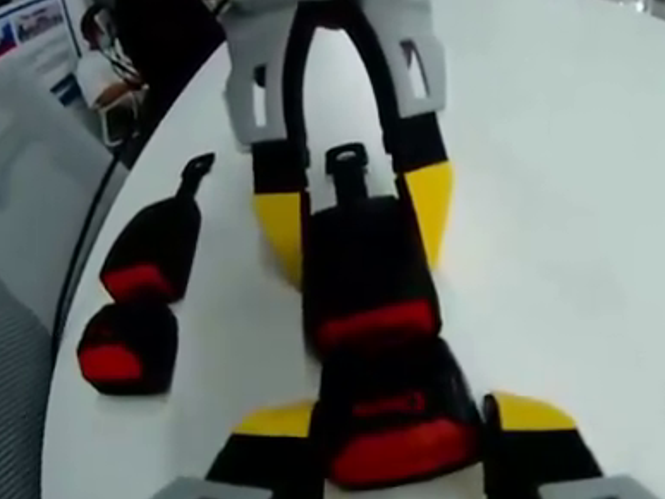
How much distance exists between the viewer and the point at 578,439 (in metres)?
0.062

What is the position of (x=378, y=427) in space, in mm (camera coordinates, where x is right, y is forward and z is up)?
(12, 97, -52)

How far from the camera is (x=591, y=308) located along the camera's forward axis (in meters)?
0.130

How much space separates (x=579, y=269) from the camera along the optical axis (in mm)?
145

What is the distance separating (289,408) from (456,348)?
74 millimetres

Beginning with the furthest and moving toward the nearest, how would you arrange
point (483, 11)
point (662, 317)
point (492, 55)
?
point (483, 11), point (492, 55), point (662, 317)

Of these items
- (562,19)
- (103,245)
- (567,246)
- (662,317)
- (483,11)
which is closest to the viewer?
(662,317)

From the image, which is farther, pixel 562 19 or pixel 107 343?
pixel 562 19

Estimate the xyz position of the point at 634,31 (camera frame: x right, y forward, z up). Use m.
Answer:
(0.576, 0.427, 0.438)

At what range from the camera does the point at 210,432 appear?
0.135m

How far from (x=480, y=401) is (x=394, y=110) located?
0.122 m

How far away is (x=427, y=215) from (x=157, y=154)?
12.22 inches

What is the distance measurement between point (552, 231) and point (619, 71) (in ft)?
1.098

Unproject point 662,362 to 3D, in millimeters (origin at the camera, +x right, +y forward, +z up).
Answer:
(137, 101, -51)

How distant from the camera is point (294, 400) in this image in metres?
0.139

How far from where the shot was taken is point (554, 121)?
237 millimetres

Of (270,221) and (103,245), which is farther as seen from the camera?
(103,245)

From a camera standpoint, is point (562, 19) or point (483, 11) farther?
point (483, 11)

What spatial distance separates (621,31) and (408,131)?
67.2 centimetres

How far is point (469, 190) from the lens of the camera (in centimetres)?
20.1

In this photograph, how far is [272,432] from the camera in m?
0.086

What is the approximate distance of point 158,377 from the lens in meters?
0.146

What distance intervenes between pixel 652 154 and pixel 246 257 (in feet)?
0.980
